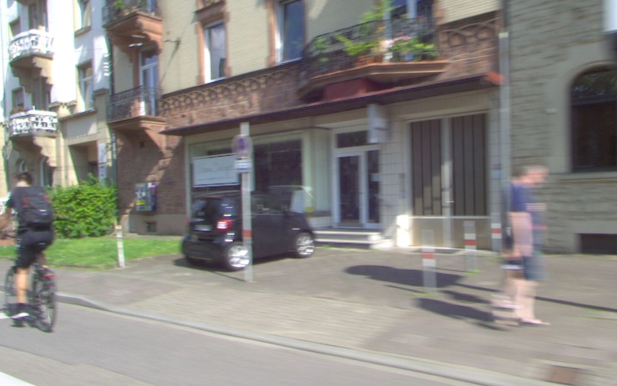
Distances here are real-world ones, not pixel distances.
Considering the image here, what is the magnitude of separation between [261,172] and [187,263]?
638 inches

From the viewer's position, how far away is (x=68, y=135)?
2375 centimetres

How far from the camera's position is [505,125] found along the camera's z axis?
10479 millimetres

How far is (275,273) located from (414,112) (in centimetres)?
533

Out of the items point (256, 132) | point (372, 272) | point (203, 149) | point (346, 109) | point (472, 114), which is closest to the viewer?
point (372, 272)

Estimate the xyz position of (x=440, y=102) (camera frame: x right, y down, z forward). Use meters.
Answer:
(3.10, -2.03, 11.58)

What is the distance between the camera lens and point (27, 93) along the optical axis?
2762 cm

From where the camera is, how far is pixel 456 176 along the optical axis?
1166cm

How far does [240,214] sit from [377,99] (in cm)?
437

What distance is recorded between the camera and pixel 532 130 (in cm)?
1016

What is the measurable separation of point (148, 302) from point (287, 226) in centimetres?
392

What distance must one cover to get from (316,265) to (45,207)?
510 centimetres

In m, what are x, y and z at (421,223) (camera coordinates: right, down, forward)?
(2.82, 0.72, 12.25)

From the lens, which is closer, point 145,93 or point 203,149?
point 203,149

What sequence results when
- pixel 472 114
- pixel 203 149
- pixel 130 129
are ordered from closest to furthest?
1. pixel 472 114
2. pixel 203 149
3. pixel 130 129

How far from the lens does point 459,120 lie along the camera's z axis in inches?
455

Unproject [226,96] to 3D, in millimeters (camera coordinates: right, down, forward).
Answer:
(-2648, -3035, 16767)

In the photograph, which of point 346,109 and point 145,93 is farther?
point 145,93

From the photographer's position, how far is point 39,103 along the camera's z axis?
2602cm

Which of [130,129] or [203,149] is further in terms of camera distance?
[130,129]

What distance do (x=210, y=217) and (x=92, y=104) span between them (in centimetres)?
1656

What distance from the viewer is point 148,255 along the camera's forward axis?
1204 centimetres

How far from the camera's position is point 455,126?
38.0 ft
